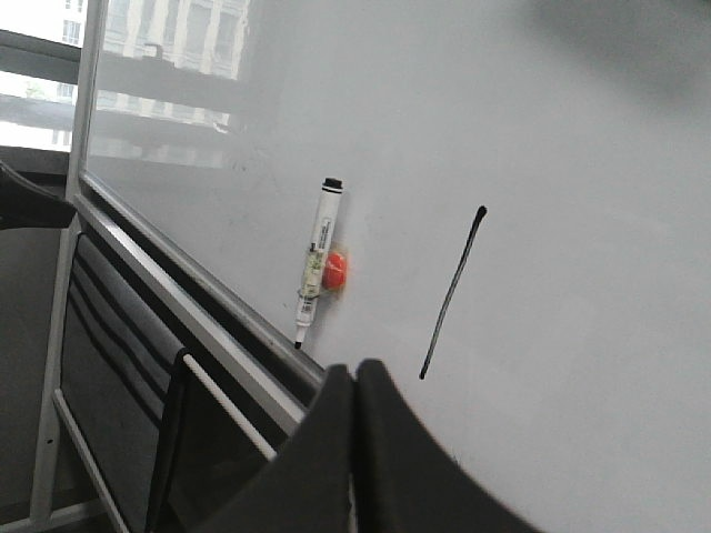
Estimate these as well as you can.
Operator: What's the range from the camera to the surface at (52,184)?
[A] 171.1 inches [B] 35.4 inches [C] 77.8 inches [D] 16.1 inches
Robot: B
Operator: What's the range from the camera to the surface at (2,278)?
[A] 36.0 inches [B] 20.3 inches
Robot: A
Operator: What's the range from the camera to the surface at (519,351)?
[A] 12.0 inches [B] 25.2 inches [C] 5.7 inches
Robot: A
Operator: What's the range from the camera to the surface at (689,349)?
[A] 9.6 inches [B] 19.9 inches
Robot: A
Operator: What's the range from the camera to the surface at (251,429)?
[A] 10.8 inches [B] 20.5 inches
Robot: B
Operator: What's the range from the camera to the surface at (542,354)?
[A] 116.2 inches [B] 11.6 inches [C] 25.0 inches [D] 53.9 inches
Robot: B
